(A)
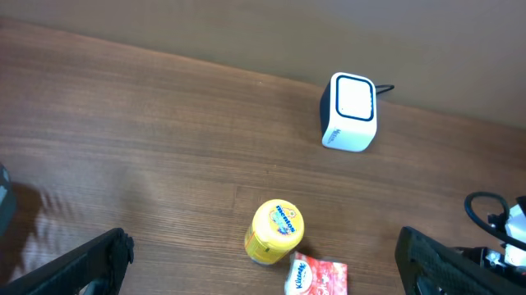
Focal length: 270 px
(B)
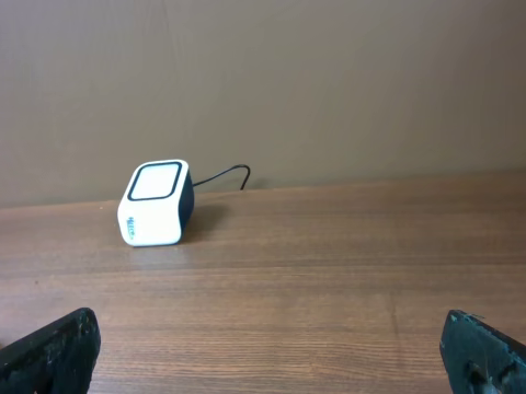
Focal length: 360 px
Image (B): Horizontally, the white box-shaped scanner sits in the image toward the left.
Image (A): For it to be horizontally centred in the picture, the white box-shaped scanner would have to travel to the left.
